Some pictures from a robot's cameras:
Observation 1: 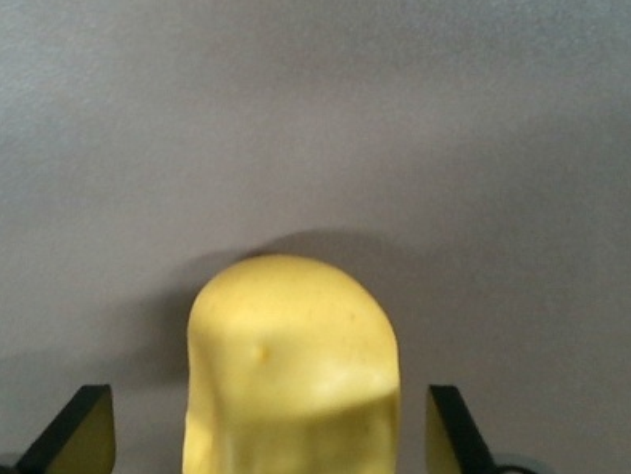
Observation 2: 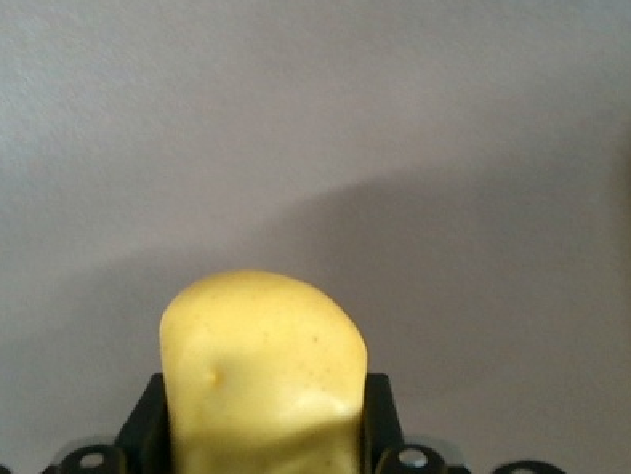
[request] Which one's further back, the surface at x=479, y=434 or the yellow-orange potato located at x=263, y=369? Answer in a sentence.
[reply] The surface at x=479, y=434 sits farther back.
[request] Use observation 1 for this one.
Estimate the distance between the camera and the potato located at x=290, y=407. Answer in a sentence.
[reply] Its depth is about 13.7 centimetres.
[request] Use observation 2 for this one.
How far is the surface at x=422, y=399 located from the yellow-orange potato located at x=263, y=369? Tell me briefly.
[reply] approx 12.4 centimetres
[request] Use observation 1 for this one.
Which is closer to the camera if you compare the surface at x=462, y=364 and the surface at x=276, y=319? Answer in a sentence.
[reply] The surface at x=276, y=319 is in front.
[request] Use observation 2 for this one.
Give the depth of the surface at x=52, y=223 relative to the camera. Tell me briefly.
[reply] About 22.2 centimetres.
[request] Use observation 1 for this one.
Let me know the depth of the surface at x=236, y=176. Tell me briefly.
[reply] Maybe 16.3 centimetres.
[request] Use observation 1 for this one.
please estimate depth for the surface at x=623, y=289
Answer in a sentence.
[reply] It's roughly 18.2 centimetres from the lens.
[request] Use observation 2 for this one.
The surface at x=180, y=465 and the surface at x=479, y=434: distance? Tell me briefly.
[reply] About 14.8 centimetres.
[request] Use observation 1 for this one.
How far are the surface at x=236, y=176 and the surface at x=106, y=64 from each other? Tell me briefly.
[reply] About 4.3 centimetres.
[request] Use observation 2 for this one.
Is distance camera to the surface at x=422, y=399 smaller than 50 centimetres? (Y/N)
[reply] Y.
